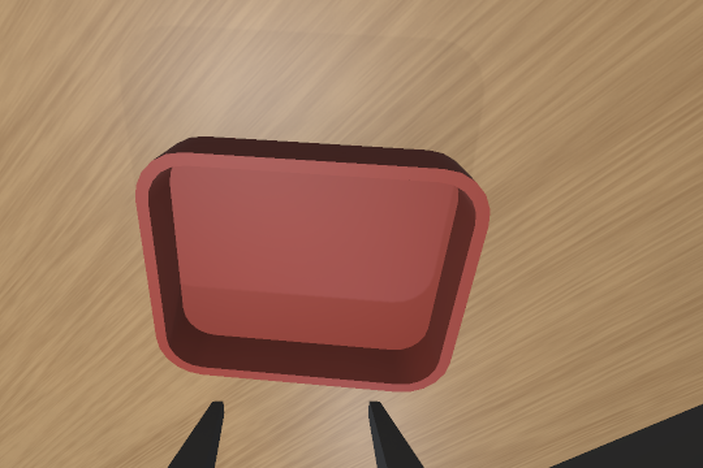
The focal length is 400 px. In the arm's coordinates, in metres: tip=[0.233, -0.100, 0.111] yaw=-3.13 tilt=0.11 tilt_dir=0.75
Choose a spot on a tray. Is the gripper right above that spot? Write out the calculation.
Tray: pixel (310, 260)
Where the gripper would land: (312, 241)
Offset right in the image ≈ -0.001 m
Offset up in the image ≈ -0.010 m
Image right, in the arm's axes = (cos(yaw), sin(yaw)) = (cos(-3.13), sin(-3.13)) = (-1.000, -0.012)
Image up, in the arm's axes = (-sin(yaw), cos(yaw)) = (0.012, -1.000)
Move = offset right · image right + offset up · image up = -0.001 · (-1.000, -0.012) + (-0.010) · (0.012, -1.000) = (0.001, 0.010) m
Target = tip + move = (0.233, -0.100) + (0.001, 0.010) = (0.234, -0.090) m
Length of the move = √(0.001² + 0.010²) = 0.010 m
Lined up (within 0.02 m)? 0.010 < 0.02, so yes
